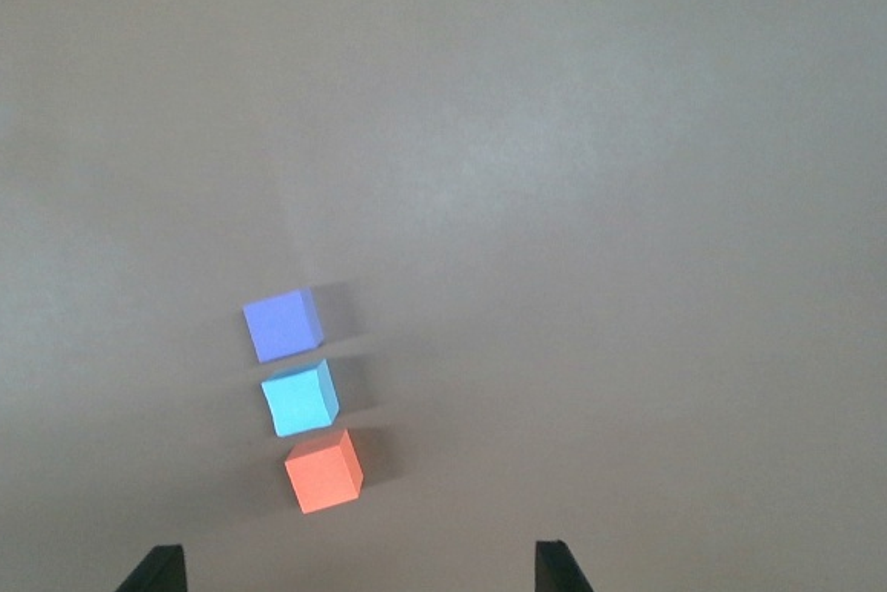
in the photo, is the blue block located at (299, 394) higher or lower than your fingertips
Higher.

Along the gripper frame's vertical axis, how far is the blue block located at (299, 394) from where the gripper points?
5.0 centimetres down.

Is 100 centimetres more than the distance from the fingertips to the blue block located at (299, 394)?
Yep.

